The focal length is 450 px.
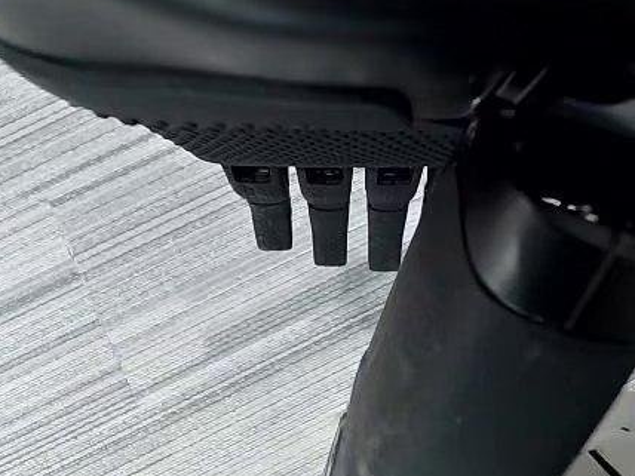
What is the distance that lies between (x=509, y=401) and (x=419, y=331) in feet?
0.052

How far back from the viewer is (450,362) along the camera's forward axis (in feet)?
0.204

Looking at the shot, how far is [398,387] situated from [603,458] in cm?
7.8

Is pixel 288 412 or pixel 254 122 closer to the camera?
pixel 254 122

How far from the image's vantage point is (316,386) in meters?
0.534

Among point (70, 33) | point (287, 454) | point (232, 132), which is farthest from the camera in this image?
point (287, 454)

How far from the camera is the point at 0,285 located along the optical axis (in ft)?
1.978

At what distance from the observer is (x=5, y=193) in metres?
0.617

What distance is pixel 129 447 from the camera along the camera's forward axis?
55.8 cm

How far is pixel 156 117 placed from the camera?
72 mm

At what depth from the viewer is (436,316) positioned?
62 millimetres

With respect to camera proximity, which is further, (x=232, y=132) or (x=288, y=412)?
(x=288, y=412)

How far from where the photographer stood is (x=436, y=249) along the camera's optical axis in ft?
0.202

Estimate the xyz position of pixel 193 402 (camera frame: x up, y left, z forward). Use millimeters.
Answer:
(-197, 146, 554)

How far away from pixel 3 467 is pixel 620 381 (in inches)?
28.09

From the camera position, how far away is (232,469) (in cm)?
53.8

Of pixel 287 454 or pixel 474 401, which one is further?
pixel 287 454

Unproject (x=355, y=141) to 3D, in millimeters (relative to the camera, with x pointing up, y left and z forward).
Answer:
(17, -7, 78)

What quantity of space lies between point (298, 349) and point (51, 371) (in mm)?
301

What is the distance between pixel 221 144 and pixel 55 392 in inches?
23.85

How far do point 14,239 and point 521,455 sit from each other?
677 mm

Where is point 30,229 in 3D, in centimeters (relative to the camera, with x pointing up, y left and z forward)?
(1.0, 35.1, 60.6)

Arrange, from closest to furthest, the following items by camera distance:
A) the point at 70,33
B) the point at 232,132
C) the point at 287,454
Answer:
the point at 70,33, the point at 232,132, the point at 287,454
